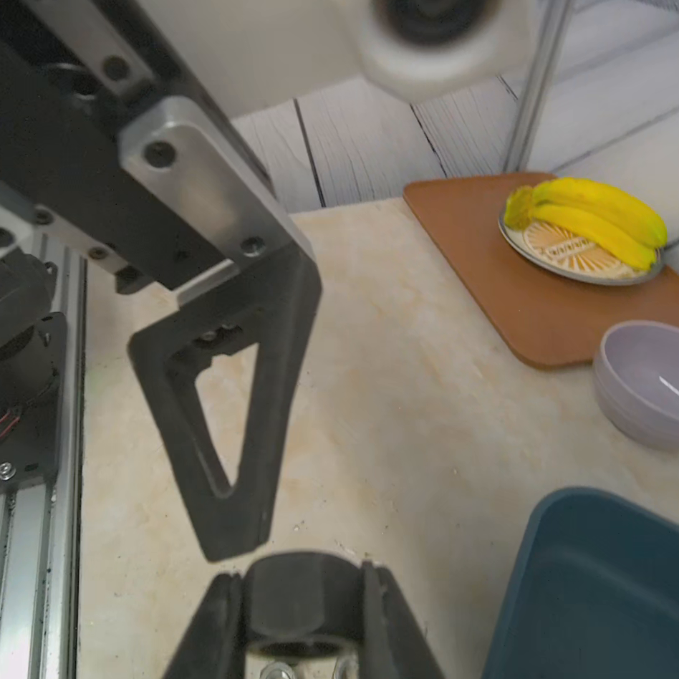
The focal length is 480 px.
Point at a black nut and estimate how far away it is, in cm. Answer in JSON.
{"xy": [304, 589], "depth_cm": 7.7}
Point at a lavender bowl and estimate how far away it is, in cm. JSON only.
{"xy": [672, 389], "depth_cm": 44.8}
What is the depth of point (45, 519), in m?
0.368
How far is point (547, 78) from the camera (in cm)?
68.4
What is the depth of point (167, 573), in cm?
34.4
